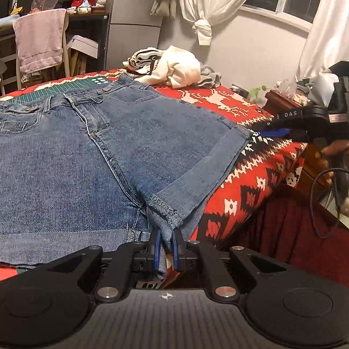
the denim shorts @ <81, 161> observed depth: 0.22 meters
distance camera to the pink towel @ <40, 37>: 0.71 meters
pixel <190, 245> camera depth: 0.11 meters
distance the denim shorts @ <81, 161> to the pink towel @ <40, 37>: 1.08 meters
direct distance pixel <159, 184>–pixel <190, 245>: 0.11 meters
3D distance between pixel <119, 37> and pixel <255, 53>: 1.06 meters
